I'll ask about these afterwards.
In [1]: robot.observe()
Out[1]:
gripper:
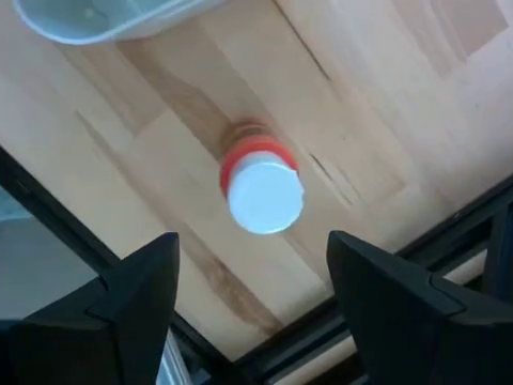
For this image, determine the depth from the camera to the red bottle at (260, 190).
Roughly 12.1cm from the viewpoint.
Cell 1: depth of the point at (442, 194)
It's about 23.6cm away.
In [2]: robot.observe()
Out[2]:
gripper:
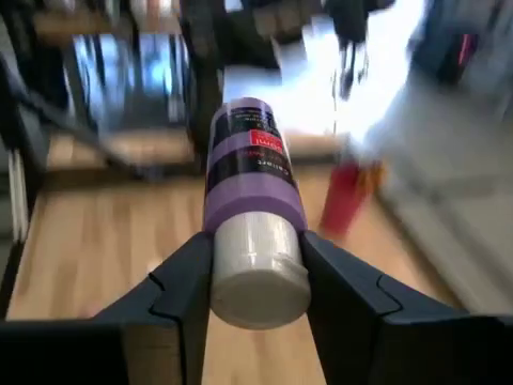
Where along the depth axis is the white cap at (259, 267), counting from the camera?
Estimated at 8.4cm.
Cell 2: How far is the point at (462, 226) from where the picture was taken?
Roughly 205.5cm.
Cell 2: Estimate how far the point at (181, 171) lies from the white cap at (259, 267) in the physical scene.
Roughly 71.3cm.
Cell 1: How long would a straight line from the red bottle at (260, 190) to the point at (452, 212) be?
Straight line: 17.7cm.
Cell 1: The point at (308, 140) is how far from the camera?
Roughly 21.8cm.
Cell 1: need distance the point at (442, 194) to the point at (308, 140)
Approximately 9.7cm.
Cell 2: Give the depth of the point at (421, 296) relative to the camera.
About 6.8cm.
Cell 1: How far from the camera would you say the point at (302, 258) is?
24.5cm.
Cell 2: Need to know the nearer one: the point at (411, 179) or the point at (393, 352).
Pretty sure it's the point at (393, 352).
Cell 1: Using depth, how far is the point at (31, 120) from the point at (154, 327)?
Close to 18.1cm.
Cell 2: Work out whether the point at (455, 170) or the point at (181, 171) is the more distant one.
The point at (455, 170) is farther.
